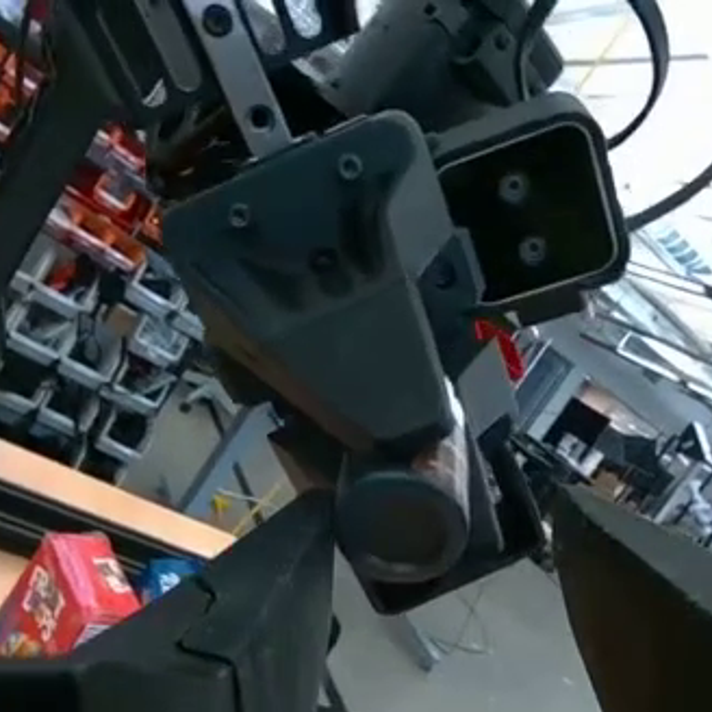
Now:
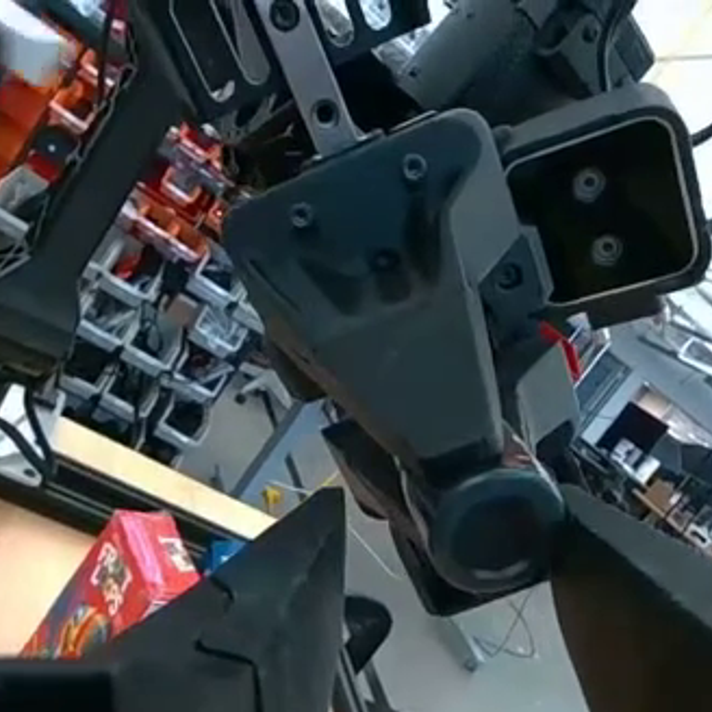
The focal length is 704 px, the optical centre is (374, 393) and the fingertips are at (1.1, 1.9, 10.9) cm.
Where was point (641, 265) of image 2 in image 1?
[565, 264]
